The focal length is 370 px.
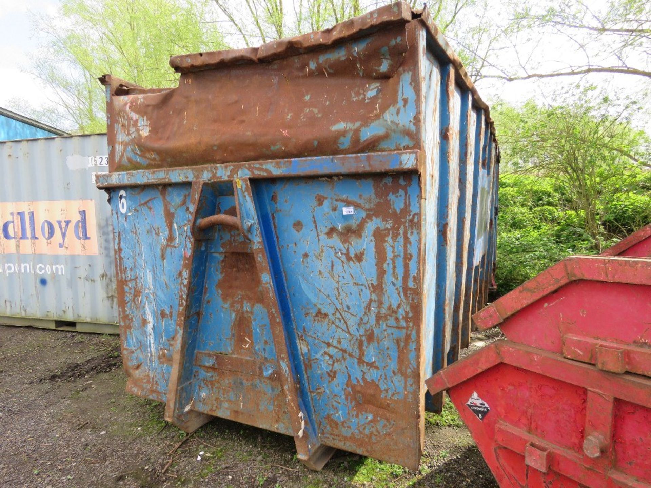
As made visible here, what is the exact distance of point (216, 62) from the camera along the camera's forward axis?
83.1 inches

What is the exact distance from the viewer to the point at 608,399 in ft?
4.53

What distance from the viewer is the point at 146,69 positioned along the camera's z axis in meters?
13.0

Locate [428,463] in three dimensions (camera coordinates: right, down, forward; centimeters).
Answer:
(61, 131, 223)

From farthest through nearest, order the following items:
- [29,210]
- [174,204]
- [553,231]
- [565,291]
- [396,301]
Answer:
1. [553,231]
2. [29,210]
3. [174,204]
4. [396,301]
5. [565,291]

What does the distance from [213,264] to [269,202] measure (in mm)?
565

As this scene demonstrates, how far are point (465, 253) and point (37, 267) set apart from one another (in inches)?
228

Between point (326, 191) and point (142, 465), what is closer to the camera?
point (326, 191)

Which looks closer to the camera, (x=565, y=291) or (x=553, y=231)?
(x=565, y=291)

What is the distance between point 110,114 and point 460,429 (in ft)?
10.6

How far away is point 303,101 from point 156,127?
3.49ft

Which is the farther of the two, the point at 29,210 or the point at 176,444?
the point at 29,210

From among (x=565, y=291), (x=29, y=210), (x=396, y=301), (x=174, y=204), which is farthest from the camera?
(x=29, y=210)

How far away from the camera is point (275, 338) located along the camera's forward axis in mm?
2027

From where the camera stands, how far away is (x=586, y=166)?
748 cm

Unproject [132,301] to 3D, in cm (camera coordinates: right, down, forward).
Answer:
(-136, 41, 264)

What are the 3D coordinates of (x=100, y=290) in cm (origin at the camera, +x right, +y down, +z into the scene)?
(-307, 64, 511)

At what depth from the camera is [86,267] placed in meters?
5.13

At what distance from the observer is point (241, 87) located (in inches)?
83.6

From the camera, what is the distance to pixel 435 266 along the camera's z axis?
215 centimetres

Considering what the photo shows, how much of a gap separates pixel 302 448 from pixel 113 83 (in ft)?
8.60

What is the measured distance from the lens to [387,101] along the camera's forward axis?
5.80 ft

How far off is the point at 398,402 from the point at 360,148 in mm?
1276
